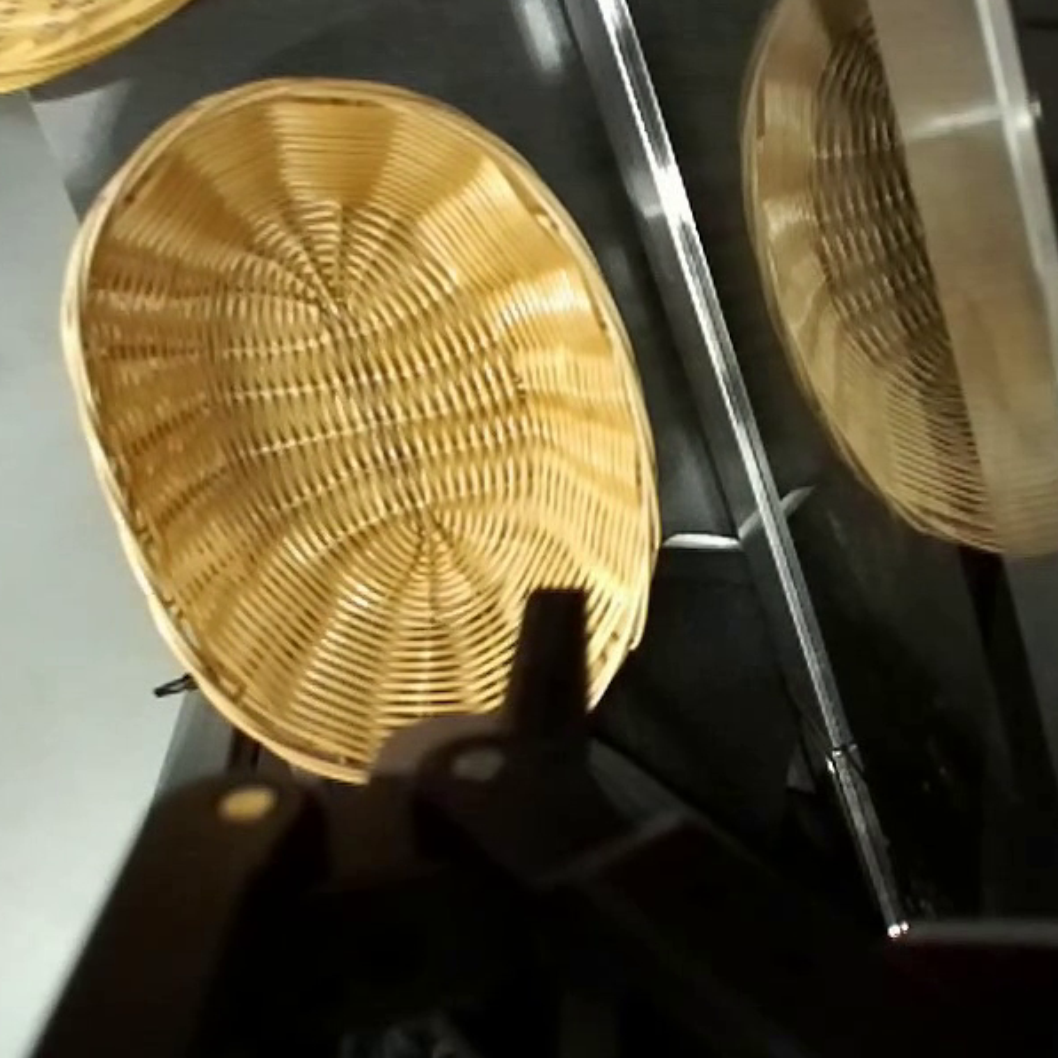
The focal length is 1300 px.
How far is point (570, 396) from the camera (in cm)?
43.3
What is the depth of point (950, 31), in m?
0.140
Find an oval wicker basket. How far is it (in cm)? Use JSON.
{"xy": [357, 423], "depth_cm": 44.8}
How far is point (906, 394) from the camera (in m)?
0.414
